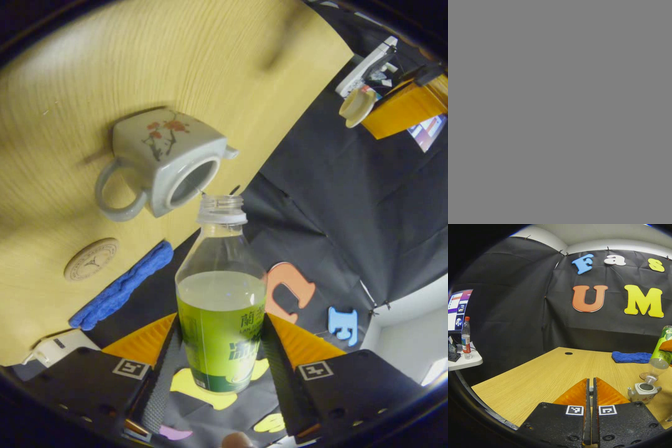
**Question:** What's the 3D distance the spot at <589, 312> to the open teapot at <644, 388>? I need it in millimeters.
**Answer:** 743 mm

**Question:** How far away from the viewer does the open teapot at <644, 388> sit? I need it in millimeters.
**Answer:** 144 mm

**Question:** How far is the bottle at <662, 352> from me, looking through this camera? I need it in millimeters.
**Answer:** 128 mm

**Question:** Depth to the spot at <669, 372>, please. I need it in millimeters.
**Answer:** 216 mm

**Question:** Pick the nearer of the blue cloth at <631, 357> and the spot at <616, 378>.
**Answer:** The spot at <616, 378>

